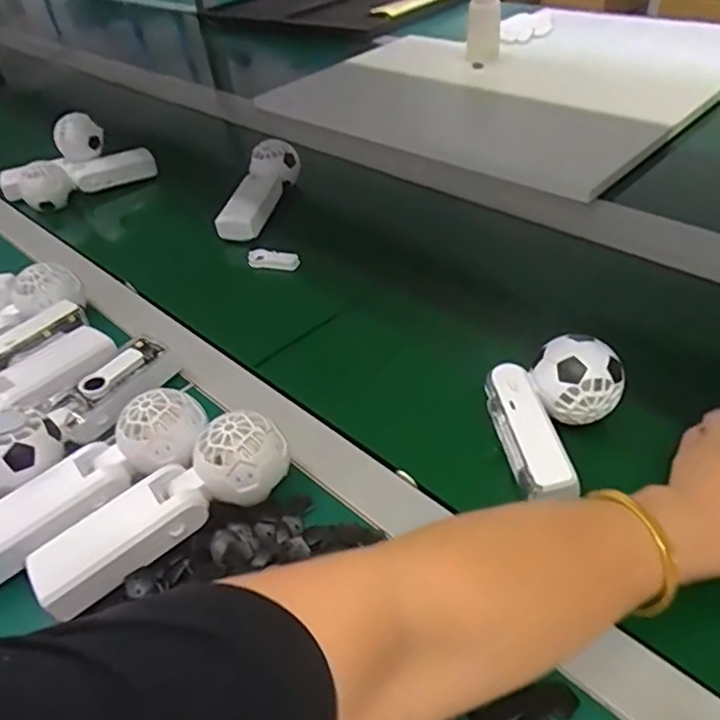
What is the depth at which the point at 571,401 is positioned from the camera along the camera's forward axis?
1.397 ft

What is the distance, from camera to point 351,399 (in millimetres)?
939

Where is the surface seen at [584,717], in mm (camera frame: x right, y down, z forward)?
(113, 180, 310)

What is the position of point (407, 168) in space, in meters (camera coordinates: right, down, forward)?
(0.068, -0.276, 0.891)

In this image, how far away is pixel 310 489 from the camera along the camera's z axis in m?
0.443

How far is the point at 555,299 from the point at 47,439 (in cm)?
76.2

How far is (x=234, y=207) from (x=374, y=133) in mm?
573

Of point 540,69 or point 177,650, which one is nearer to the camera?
point 177,650

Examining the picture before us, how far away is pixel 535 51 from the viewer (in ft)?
3.718

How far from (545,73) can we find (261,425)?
93.7 centimetres

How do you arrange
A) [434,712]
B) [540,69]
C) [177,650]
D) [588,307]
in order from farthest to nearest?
[540,69] > [588,307] > [434,712] > [177,650]

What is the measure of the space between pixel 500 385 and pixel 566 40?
1.020m

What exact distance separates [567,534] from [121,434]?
300mm

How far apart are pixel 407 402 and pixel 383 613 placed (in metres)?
0.769

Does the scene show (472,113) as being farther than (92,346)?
Yes

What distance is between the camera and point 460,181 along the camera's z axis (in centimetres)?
85.3

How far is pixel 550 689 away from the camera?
12.46 inches

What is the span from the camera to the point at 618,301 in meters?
0.950

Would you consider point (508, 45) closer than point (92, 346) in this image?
No

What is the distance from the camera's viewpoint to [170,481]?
410 mm

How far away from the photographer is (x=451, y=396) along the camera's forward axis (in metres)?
1.010

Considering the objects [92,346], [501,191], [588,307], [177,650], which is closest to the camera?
[177,650]

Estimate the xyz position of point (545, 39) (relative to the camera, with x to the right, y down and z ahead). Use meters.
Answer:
(0.355, -0.613, 1.177)
